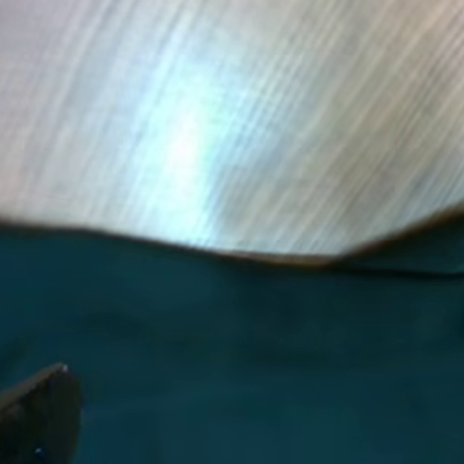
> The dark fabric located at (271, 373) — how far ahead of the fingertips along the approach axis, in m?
That'd be 0.137 m.
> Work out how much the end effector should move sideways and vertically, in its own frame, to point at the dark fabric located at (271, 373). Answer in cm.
You'd move 1.6 cm to the left and 12.1 cm down.
